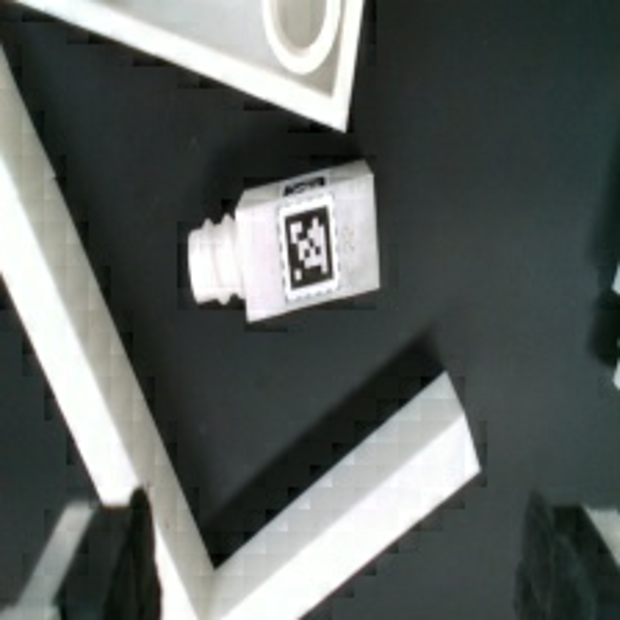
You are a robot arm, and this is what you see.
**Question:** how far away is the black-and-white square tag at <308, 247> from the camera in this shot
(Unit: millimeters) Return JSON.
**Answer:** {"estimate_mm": 198}

